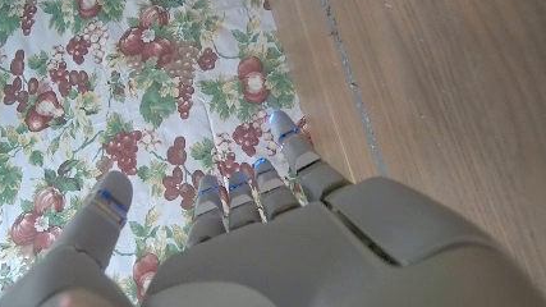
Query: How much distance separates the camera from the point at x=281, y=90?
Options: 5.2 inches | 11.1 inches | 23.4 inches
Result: 23.4 inches
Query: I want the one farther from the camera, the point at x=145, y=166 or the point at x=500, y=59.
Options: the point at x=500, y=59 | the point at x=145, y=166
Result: the point at x=145, y=166
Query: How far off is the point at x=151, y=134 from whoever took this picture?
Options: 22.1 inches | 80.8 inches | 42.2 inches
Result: 22.1 inches
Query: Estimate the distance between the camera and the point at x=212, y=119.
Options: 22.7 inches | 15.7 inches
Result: 22.7 inches
